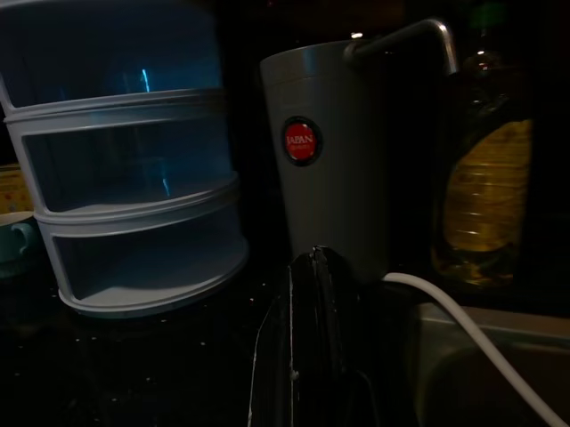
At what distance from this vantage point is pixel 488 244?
368 millimetres

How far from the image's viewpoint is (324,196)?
35.3cm

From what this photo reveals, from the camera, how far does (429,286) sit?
35.9 centimetres

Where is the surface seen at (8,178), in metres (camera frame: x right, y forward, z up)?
(-0.432, 0.554, 0.038)

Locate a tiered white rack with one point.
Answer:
(125, 177)

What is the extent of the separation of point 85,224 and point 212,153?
0.623 ft

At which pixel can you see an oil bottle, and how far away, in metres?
(480,187), 0.360 metres

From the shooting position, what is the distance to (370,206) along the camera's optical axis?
1.181 ft

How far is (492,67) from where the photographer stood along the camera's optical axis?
12.51 inches

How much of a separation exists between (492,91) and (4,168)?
2.168ft

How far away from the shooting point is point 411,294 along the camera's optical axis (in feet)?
1.202

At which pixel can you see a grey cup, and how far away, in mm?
(326, 160), 340 mm

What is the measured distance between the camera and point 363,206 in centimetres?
35.7

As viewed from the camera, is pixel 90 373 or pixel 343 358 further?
pixel 90 373

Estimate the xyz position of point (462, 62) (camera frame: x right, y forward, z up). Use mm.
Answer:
(160, 332, 129)

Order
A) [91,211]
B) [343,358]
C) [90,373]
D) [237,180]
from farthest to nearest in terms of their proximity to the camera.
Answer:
[237,180], [91,211], [90,373], [343,358]

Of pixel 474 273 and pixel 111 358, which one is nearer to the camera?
pixel 111 358

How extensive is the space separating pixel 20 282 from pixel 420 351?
20.04 inches

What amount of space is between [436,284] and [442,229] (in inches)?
2.31

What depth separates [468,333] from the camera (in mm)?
330
